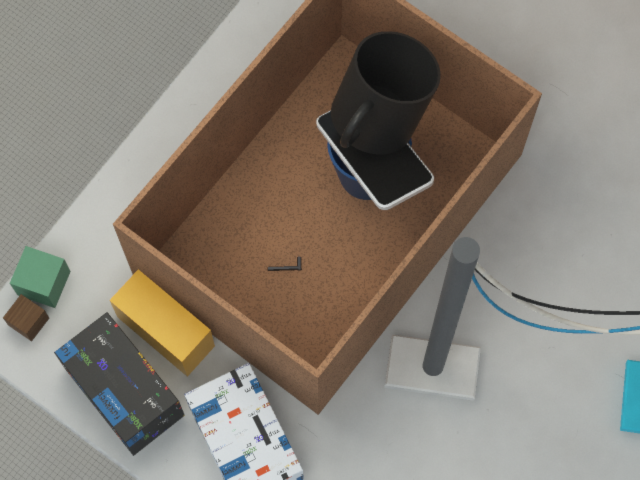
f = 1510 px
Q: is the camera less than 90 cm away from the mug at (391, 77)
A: No
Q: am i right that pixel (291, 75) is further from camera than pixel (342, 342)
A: Yes
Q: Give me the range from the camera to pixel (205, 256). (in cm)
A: Approx. 168 cm
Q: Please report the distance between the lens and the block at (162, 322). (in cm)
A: Approx. 159 cm
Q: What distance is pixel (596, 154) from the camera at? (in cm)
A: Approx. 173 cm
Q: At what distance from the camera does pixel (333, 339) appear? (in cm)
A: Approx. 165 cm
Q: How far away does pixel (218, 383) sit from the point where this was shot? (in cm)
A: Approx. 158 cm
